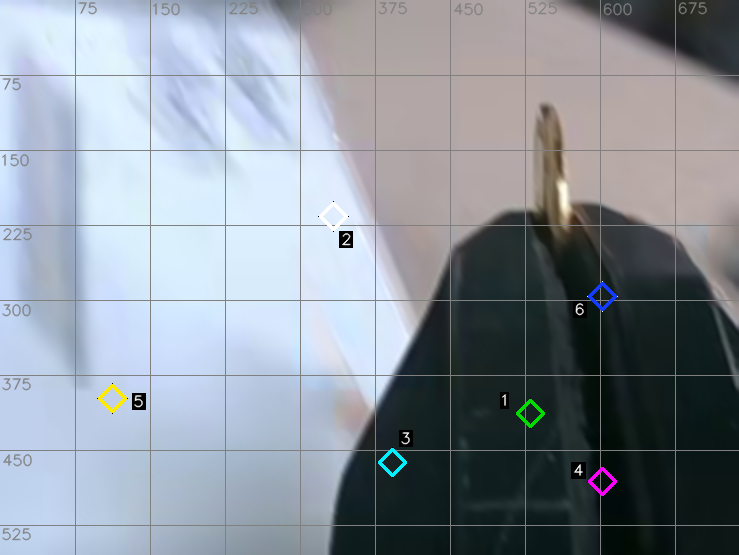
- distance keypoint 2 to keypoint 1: 151 millimetres
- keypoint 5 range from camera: 162 millimetres
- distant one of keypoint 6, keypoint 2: keypoint 2
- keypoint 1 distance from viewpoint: 65 millimetres
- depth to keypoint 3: 67 millimetres
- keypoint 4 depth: 68 millimetres
